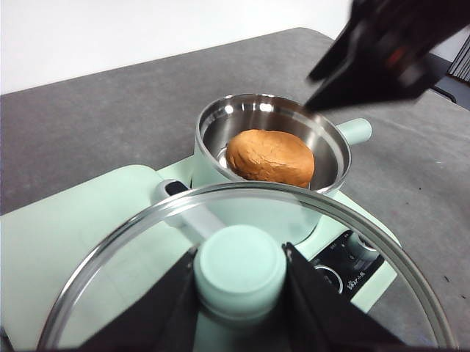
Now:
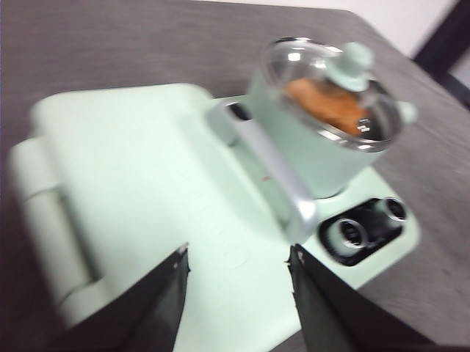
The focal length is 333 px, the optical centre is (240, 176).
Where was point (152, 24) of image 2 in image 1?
[103, 99]
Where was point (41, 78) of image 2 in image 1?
out of view
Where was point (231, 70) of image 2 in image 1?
[188, 123]
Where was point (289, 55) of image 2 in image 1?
[226, 108]
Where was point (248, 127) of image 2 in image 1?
hidden
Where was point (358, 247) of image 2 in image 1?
hidden
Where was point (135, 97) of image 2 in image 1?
[80, 196]
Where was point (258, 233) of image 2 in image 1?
hidden
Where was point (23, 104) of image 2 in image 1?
out of view
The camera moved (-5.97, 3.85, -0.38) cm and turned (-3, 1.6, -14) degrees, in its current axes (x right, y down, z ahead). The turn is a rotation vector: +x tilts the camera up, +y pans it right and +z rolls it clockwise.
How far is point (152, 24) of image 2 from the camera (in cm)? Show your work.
Match in image 1: (103, 99)
Lens distortion: small
Without the rotation = (103, 99) rotated by (3, -1.6, 14) degrees = (115, 46)
Disparity in x = 115 - 152 = -37 px
Pixels from centre = 115 - 240 = -125 px
Depth = (focal length × move right - pixels from centre × move ahead) / disparity = (333 × (-5.97) - (-125) × (-0.38)) / (-37) = (-1988.01 - 47.5) / (-37) = -2035.51 / (-37) = 55.0 cm
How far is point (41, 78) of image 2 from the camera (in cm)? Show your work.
Match in image 1: out of view, so can't triangulate
Estimated depth ≈ 40.1 cm
